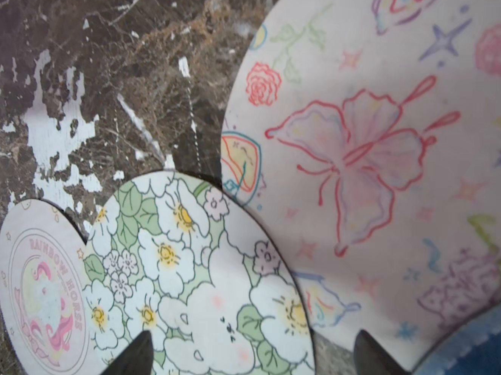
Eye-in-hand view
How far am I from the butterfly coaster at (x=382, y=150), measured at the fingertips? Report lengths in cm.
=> Approximately 7.9 cm.
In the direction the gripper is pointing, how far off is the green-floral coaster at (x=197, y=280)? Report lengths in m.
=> 0.049 m from the fingertips.
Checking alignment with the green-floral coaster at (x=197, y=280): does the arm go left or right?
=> Hmm, left.
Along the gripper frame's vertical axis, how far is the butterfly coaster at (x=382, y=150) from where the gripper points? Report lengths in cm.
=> Shift 4.8 cm up.
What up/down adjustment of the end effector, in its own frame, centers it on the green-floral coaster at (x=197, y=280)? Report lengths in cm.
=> Move 3.5 cm down.
